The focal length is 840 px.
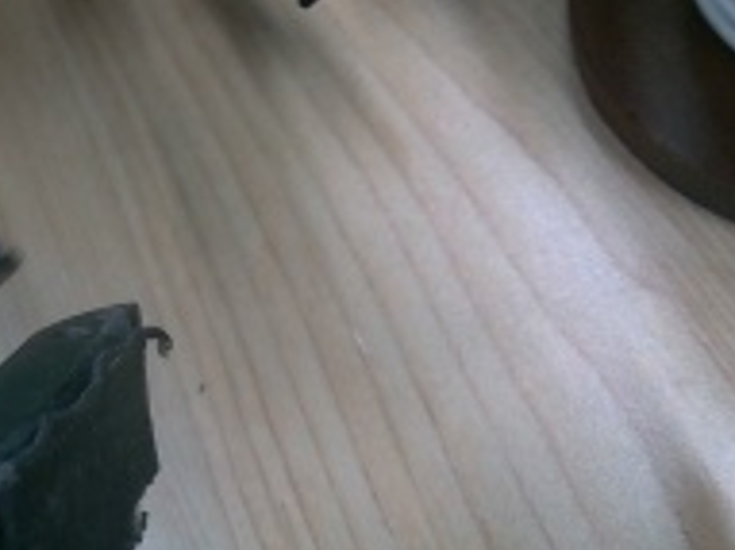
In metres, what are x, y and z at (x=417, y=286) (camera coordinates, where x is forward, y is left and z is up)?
(0.152, -0.009, -0.002)

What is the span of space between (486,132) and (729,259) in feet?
0.166

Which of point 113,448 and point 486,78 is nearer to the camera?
point 113,448

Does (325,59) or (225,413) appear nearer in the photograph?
(225,413)

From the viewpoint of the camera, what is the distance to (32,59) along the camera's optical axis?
0.200m

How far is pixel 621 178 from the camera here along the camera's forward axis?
152mm

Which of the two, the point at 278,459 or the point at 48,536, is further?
the point at 278,459

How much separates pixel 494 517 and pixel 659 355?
3.8 centimetres

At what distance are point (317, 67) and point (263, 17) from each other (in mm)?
21

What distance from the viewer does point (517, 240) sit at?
0.152 metres

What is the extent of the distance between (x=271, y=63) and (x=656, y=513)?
0.391 feet

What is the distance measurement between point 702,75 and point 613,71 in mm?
15

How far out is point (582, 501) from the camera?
0.426 ft

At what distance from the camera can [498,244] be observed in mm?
152

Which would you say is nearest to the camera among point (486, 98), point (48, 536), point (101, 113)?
point (48, 536)

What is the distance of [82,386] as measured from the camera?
3.05 inches

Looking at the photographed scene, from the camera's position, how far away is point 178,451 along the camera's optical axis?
149 millimetres

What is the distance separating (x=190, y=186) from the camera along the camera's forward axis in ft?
0.570

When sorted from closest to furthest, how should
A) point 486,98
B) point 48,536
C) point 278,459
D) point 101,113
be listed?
point 48,536, point 278,459, point 486,98, point 101,113

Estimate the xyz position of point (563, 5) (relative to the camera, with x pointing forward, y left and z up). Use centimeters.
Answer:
(17.2, -4.0, 5.5)

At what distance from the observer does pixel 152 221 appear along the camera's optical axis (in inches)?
6.79

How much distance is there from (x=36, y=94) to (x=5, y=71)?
0.013 meters

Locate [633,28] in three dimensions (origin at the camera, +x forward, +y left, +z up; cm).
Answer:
(15.2, -4.8, 4.5)
